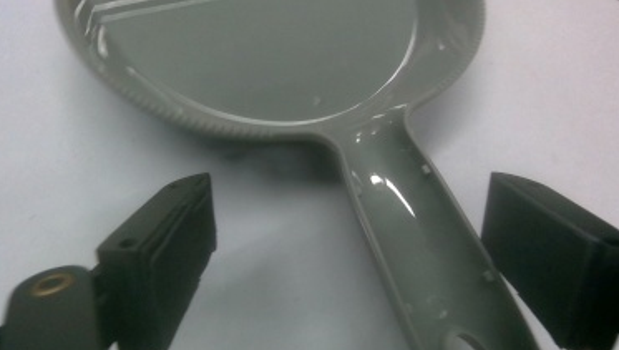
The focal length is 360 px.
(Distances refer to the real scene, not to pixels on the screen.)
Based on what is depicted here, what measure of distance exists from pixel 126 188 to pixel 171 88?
0.046 metres

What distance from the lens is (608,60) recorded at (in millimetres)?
180

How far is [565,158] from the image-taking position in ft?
0.499

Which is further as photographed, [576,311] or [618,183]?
[618,183]

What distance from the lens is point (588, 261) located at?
63mm

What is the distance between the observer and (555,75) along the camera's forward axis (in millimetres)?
174

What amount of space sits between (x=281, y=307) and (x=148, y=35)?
129mm

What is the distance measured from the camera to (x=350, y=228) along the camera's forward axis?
134 millimetres

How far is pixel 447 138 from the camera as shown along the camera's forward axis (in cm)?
15.5

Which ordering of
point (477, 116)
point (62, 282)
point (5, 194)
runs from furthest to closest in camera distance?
1. point (477, 116)
2. point (5, 194)
3. point (62, 282)

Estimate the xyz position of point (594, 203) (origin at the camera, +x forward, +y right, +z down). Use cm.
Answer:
(14.3, 11.5, 1.1)

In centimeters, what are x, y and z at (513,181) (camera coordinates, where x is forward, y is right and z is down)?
(8.5, 4.9, 0.2)

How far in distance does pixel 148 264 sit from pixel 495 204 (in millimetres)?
79

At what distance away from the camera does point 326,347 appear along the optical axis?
0.378 feet

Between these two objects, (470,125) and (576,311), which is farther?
(470,125)

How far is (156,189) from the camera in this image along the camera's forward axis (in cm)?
13.6

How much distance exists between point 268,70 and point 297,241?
0.253 feet

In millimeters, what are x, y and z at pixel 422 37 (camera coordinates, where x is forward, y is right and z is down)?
(173, 55, -67)

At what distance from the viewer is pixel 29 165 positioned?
141mm

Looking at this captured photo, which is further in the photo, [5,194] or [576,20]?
[576,20]

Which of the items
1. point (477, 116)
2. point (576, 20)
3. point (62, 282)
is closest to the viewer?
point (62, 282)

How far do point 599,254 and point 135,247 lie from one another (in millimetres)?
81

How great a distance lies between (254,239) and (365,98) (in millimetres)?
77
